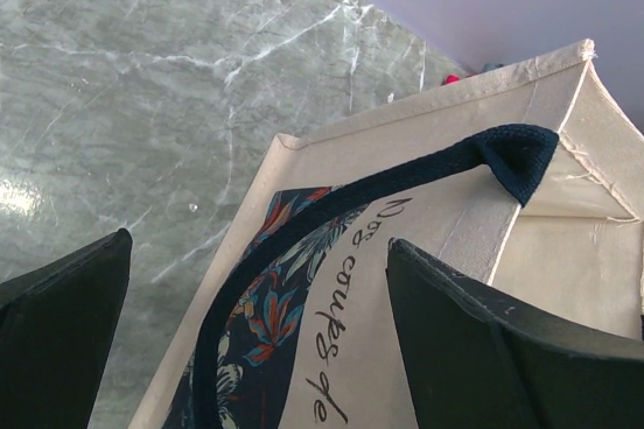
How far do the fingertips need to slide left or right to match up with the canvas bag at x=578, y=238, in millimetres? 199 mm right or so.
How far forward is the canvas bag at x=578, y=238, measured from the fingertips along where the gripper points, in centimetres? 8.3 cm from the fingertips.
